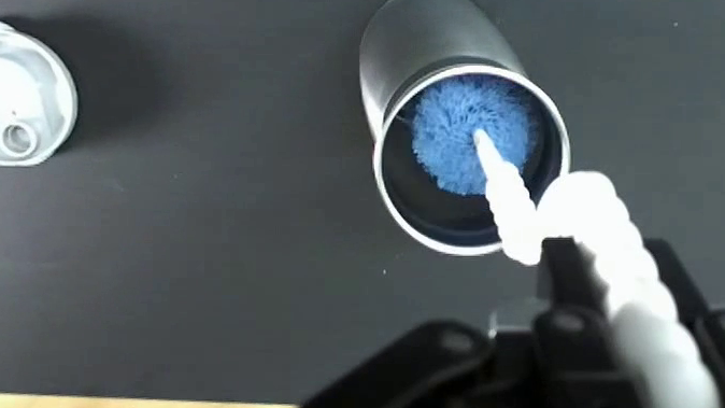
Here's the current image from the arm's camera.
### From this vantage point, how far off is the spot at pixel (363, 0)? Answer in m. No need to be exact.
Maybe 0.54 m.

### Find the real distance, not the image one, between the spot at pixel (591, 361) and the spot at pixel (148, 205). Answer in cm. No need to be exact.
My estimate is 53 cm.

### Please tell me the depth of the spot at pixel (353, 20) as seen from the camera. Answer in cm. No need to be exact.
It's about 55 cm away.

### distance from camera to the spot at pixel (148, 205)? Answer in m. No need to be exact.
Roughly 0.60 m.

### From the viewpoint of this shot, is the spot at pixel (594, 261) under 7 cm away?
No

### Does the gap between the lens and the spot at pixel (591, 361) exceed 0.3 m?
No

